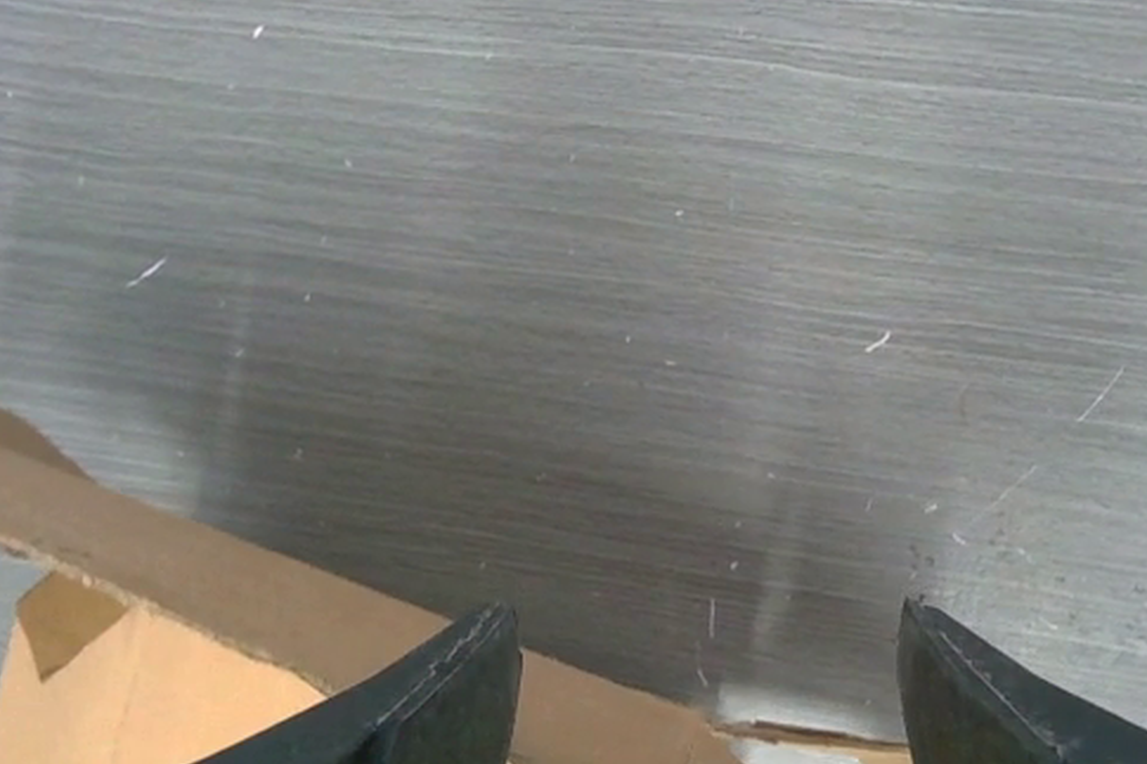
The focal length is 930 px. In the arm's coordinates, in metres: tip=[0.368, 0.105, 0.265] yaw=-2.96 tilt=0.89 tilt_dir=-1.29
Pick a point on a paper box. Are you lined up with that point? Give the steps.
Paper box: at (192, 665)
Spot straight below the gripper: (783, 552)
Error right in the image: about -0.265 m
Error up in the image: about -0.051 m
Image right, in the arm's axes = (cos(yaw), sin(yaw)) = (cos(-2.96), sin(-2.96)) = (-0.984, -0.181)
Image up, in the arm's axes = (-sin(yaw), cos(yaw)) = (0.181, -0.984)
Move = error right * image right + error up * image up = -0.265 * (-0.984, -0.181) + (-0.051) * (0.181, -0.984) = (0.252, 0.098) m
New position = tip + move = (0.368, 0.105) + (0.252, 0.098) = (0.620, 0.203) m
Length of the move = sqrt(0.252^2 + 0.098^2) = 0.270 m
Lined up (within 0.02 m)? 0.270 >= 0.02, so no
